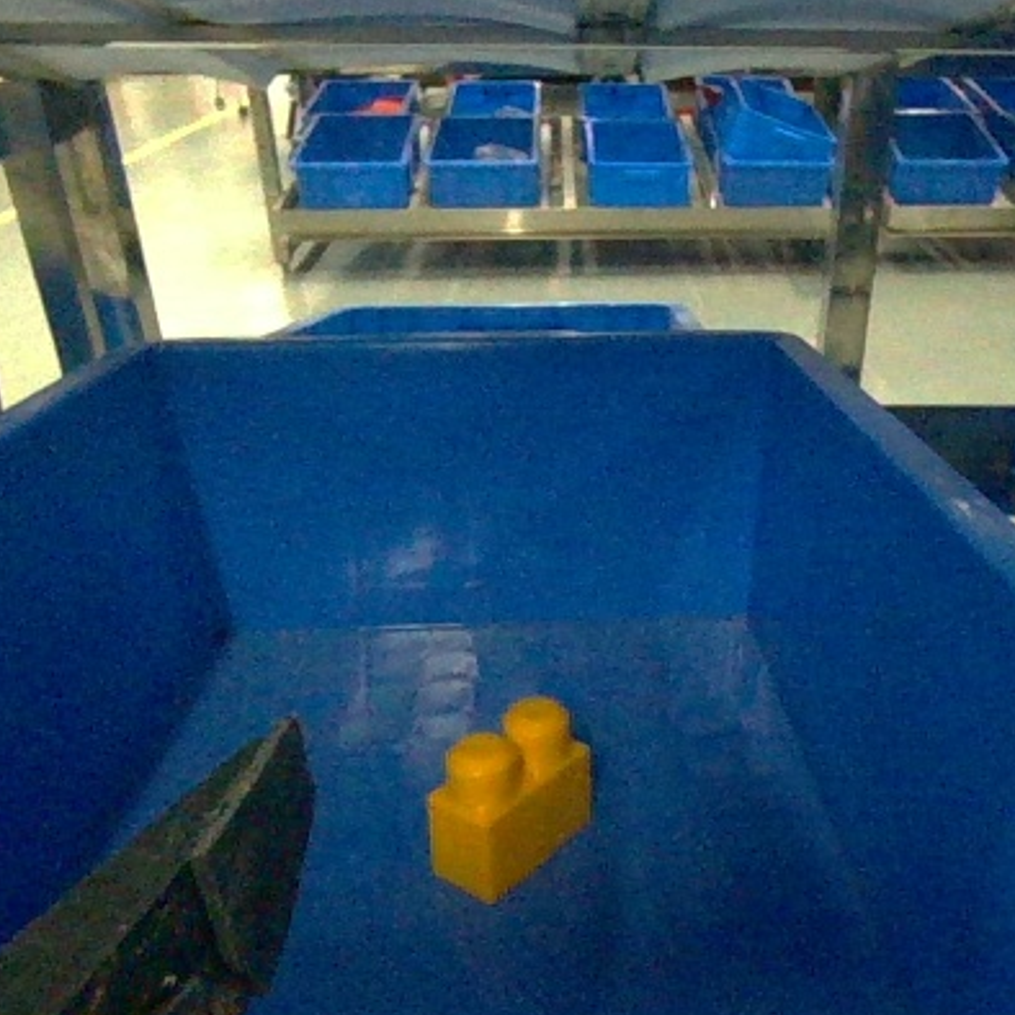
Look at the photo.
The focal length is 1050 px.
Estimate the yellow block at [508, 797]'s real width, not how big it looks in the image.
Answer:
About 7.4 centimetres, judging by the image.
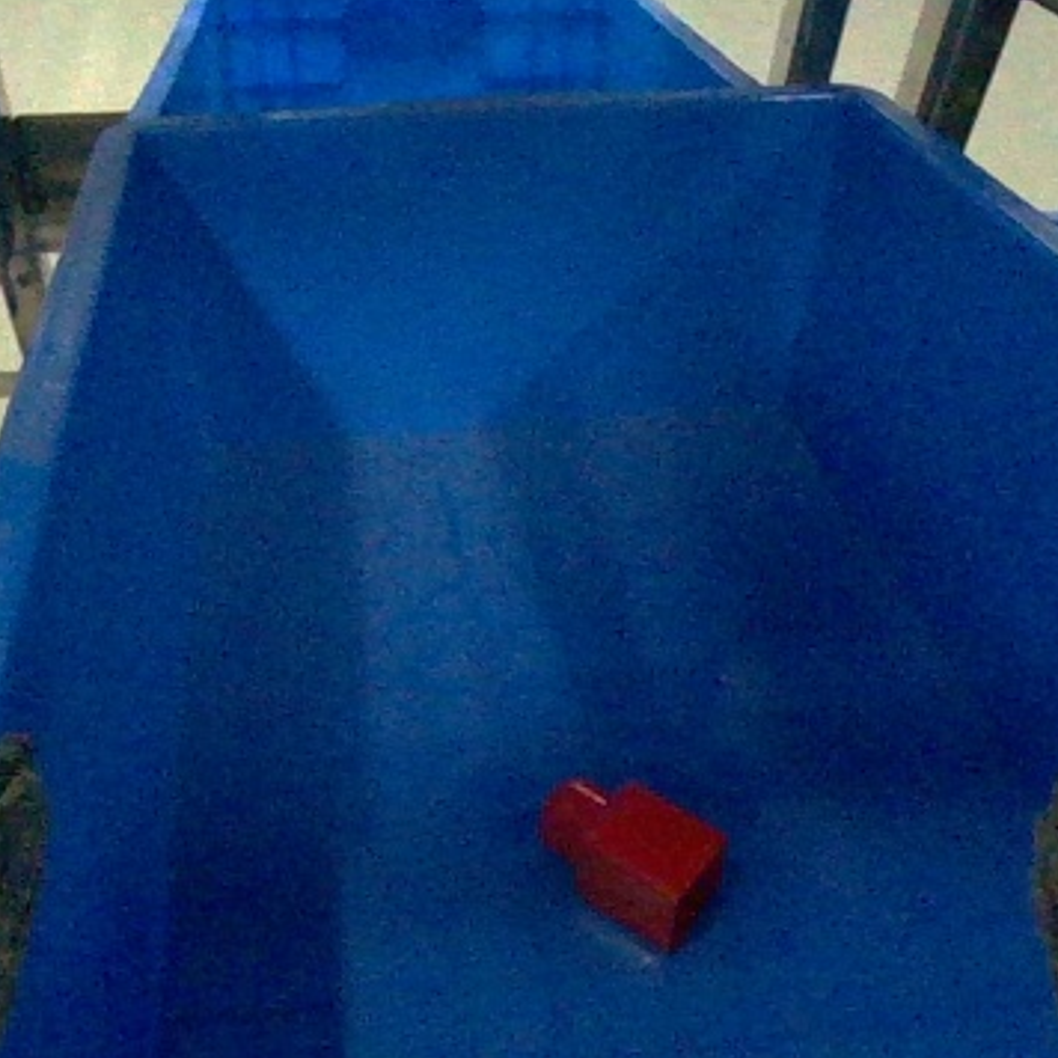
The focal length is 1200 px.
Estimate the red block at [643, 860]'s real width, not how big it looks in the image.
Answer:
About 5.9 centimetres, judging by the image.
